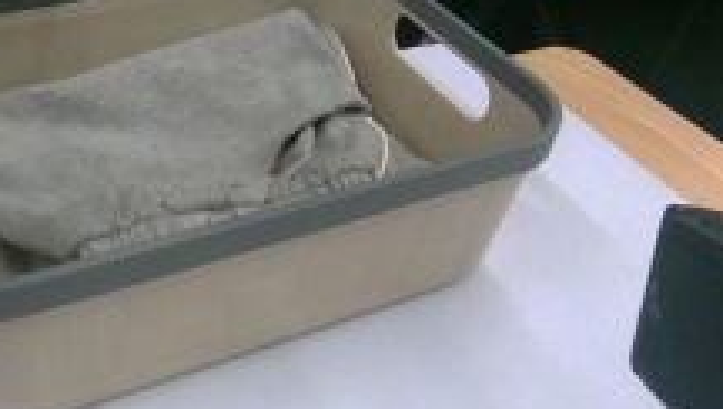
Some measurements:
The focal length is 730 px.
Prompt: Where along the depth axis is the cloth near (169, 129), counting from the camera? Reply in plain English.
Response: 14.3 inches or so.

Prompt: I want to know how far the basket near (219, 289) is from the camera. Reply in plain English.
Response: 10.2 inches.

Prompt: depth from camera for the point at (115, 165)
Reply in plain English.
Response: It's about 13.2 inches away.

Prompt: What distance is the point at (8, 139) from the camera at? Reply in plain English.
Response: About 13.0 inches from the camera.

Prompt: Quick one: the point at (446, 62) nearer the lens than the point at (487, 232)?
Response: no

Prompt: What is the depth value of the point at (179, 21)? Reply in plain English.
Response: Close to 15.1 inches.

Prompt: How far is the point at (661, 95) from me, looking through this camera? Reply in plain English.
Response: I'd say 56.5 inches.

